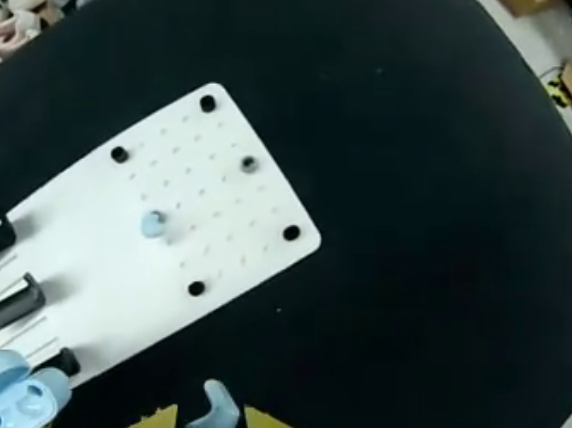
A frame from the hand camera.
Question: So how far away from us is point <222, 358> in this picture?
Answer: Depth: 256 mm.

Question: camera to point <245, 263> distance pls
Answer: Roughly 263 mm.

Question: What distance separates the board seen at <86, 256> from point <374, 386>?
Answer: 258 mm or so.

